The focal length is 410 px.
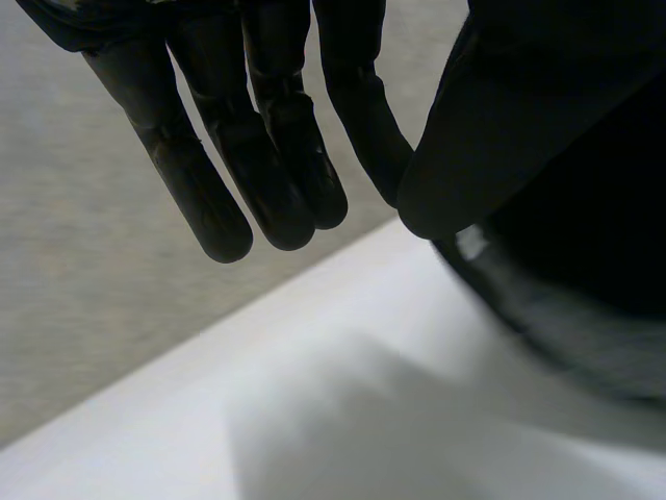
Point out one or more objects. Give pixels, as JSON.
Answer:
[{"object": "waistband", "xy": [562, 302]}]

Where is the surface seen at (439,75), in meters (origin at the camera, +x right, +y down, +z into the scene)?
(0.150, -0.253, 0.577)

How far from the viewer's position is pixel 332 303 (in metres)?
0.350

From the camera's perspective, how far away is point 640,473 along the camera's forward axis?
0.102m

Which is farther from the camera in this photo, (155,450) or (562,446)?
(155,450)

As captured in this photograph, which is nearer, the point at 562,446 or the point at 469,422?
the point at 562,446

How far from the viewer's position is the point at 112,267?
451mm

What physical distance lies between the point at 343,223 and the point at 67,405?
1.248 ft

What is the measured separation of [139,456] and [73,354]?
25.4cm

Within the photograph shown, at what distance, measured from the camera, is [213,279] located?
48.8 cm

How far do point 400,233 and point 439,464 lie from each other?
1.146 ft

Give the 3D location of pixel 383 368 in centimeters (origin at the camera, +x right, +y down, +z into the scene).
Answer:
(2.5, 5.9, 21.0)

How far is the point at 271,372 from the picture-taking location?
0.273 m

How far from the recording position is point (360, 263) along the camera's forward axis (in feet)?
1.415

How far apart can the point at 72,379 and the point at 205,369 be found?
204mm

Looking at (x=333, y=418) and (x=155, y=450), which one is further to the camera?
(x=155, y=450)

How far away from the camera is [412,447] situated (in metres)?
0.148

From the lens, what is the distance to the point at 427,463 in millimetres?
138
